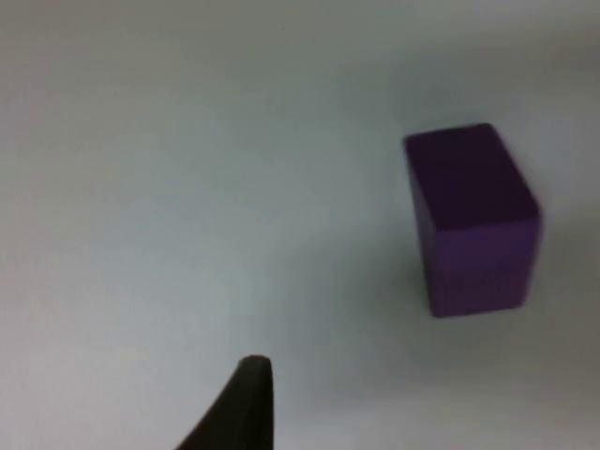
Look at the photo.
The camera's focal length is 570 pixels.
Prompt: Camera distance of the spot at pixel column 316, row 431 in cm? Number only.
Response: 18.2

Prompt: What is the distance between the camera and the spot at pixel column 424, row 125 in cm? Number only.
Response: 18.4

Prompt: Give the depth of the spot at pixel column 361, row 367 relative to the camera. Measure in cm. Number only.
Response: 18.3

Prompt: how far away is the spot at pixel column 264, row 111 from the camera in this shot
Measure in cm. Number only.
Response: 18.3

Prompt: Give me the depth of the spot at pixel column 317, row 53. Measure in cm. Number only.
Response: 18.4

Prompt: Please compute the straight-line distance between the spot at pixel column 163, row 247 and the spot at pixel column 361, row 367. Measure in cm. Number only.
Response: 7.4

Prompt: For this image, determine the depth of the spot at pixel column 249, row 46. Measure in cm. Number only.
Response: 18.3

Prompt: Quick one: depth of the spot at pixel column 163, row 247 in cm? Number only.
Response: 18.2

